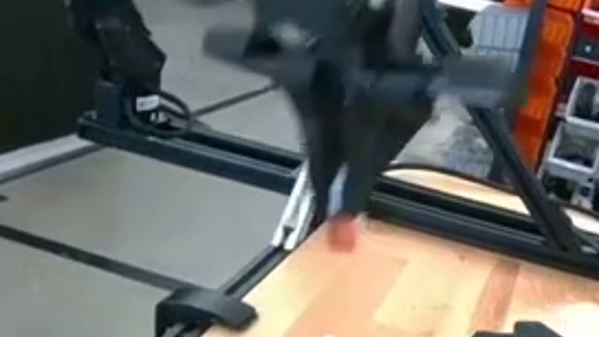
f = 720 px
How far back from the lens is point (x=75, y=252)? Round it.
Its depth is about 2.3 meters.
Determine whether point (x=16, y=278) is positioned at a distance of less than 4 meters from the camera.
yes
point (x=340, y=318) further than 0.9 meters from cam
no
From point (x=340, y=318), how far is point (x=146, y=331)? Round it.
Approximately 1.5 meters.
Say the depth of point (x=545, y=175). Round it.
Roughly 2.2 meters from the viewpoint.
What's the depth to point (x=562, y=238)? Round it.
I'd say 0.6 meters.
